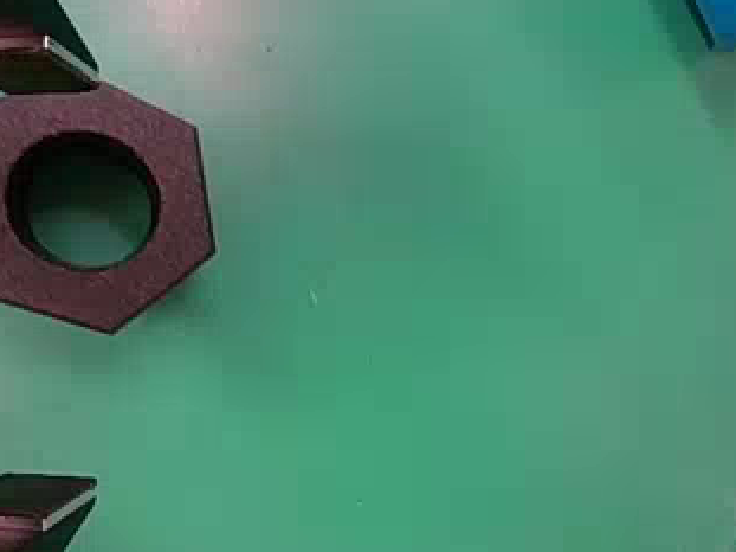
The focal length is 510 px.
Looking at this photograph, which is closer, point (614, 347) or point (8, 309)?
point (8, 309)

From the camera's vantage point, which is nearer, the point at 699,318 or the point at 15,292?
the point at 15,292

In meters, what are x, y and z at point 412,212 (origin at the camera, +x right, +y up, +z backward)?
(0.026, 0.037, -0.303)

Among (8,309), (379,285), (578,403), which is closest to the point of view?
(8,309)

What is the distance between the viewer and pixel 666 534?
42.8cm

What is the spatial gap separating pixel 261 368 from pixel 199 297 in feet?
0.16

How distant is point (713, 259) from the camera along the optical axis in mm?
434

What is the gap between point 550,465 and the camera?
1.195ft

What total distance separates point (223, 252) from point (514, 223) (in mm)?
188

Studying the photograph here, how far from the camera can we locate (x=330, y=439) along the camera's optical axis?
0.29 metres

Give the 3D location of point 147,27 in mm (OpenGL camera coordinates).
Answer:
(-104, 117, -237)

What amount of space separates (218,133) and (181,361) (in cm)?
11.5

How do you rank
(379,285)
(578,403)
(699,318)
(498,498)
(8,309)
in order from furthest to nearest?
(699,318) → (578,403) → (498,498) → (379,285) → (8,309)

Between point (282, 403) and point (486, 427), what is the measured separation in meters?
0.14

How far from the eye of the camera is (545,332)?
355mm

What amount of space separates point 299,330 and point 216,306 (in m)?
0.05

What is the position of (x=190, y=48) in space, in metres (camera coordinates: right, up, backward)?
(-0.086, 0.110, -0.245)

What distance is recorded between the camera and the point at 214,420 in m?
0.26

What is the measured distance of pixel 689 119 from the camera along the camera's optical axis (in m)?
0.41

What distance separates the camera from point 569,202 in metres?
0.36

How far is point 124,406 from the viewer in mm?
239

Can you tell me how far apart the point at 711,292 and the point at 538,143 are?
8.71 inches
